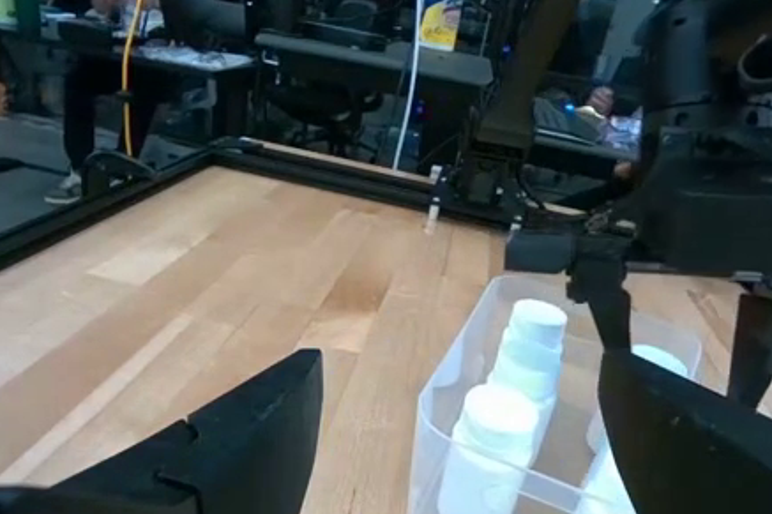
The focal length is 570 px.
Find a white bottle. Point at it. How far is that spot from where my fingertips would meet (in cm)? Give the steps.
Where the fingertips would meet: at (449, 374), depth ≈ 11.0 cm
White bottle: at (493, 430), depth ≈ 27.0 cm
Forward = object depth - fingertip depth = 27.0 - 11.0 = 16.0 cm
Right of the fingertips ≈ 3.6 cm
Down from the fingertips ≈ 5.5 cm
Distance = sqrt(forward^2 + right^2 + down^2) = sqrt(16.0^2 + 3.6^2 + 5.5^2) = 17.3 cm
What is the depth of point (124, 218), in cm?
57.7
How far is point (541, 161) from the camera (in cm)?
109.7
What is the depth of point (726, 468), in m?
0.07
